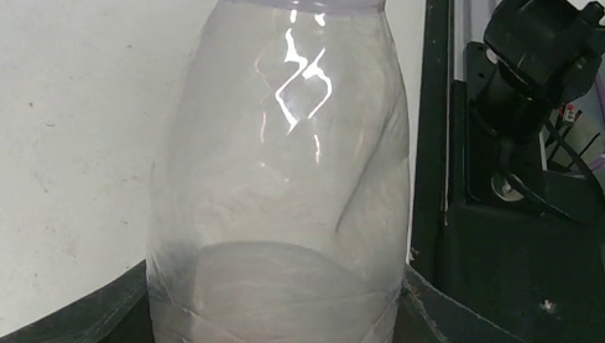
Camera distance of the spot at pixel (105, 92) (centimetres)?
47.8

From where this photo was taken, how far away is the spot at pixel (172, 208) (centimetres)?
9.7

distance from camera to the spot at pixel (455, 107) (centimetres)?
51.6

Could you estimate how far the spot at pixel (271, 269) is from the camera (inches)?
3.5

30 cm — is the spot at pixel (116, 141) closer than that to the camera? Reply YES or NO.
NO.

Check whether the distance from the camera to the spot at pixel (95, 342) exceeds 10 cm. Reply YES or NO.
NO.

